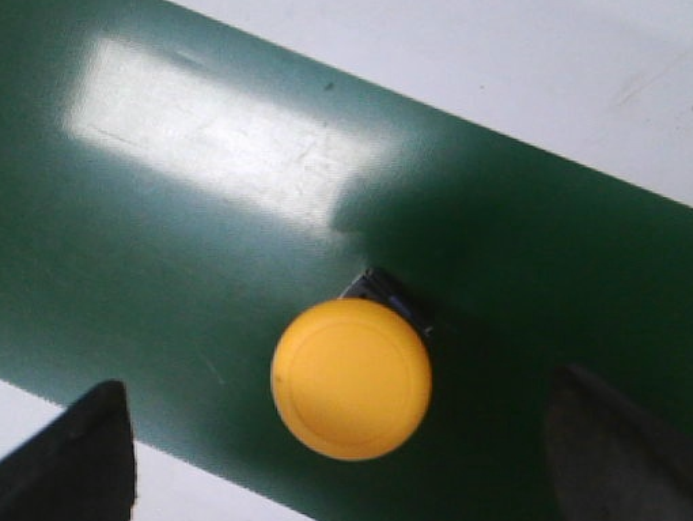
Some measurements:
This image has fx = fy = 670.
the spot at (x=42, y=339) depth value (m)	0.24
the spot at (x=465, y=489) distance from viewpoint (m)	0.23
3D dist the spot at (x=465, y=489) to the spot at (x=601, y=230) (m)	0.10
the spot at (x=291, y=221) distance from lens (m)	0.23
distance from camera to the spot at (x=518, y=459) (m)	0.23
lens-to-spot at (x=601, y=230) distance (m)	0.23
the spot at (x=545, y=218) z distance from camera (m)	0.23
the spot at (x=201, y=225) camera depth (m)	0.24
